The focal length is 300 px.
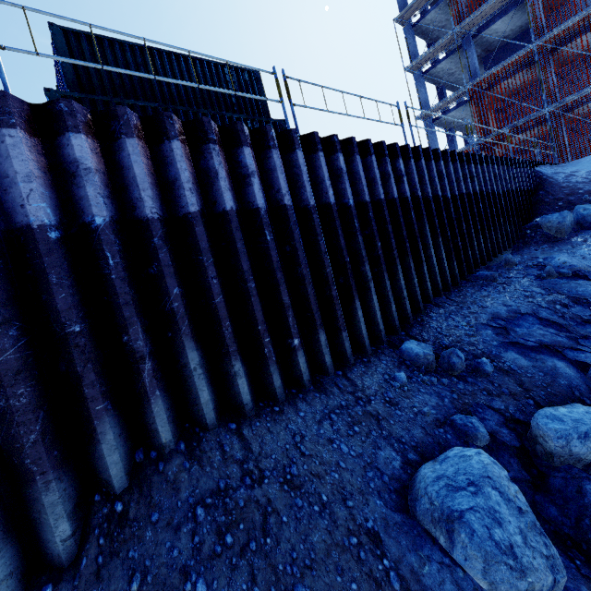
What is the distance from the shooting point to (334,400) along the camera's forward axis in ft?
14.1

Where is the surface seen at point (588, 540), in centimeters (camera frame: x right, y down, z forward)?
(311, 260, 314)

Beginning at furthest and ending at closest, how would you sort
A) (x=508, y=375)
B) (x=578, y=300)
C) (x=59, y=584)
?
(x=578, y=300) → (x=508, y=375) → (x=59, y=584)

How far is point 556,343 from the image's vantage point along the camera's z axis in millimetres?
5504

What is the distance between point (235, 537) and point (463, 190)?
9.41 m

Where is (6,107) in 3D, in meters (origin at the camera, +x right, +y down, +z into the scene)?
(-2.64, -1.71, 2.70)

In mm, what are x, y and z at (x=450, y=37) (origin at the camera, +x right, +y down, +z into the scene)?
(11475, -19147, 21922)

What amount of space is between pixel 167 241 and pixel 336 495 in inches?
136

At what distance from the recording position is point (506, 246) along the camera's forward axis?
1008 cm

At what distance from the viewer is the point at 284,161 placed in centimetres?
479

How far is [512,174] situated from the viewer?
1142 cm

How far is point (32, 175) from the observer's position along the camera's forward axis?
2.77m

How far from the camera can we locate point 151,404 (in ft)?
10.4

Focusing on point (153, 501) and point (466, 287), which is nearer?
point (153, 501)

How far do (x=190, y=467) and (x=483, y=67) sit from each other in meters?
37.2

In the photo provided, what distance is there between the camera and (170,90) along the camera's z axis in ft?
29.1

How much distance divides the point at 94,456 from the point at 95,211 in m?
2.45

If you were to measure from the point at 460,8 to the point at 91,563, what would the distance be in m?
34.0

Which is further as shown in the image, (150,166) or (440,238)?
(440,238)

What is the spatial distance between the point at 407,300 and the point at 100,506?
5756mm

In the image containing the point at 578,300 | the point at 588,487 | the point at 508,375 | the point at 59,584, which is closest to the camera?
the point at 59,584

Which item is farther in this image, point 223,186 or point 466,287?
point 466,287

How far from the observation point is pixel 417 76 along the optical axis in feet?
83.8
